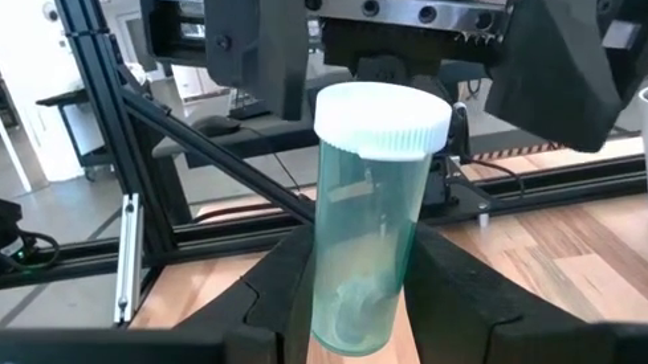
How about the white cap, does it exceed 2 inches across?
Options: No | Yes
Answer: No
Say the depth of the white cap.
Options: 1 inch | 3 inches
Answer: 3 inches
